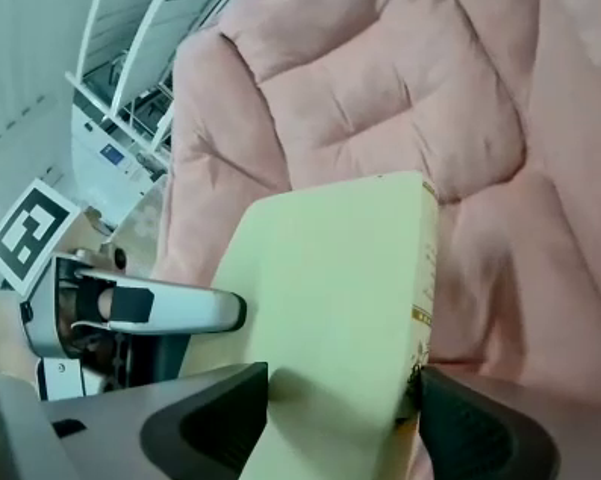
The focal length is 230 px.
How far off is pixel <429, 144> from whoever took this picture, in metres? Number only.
0.245
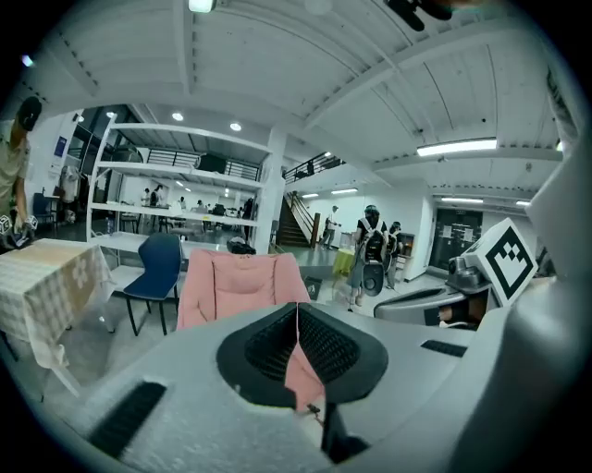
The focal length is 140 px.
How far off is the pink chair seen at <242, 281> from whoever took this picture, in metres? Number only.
0.718
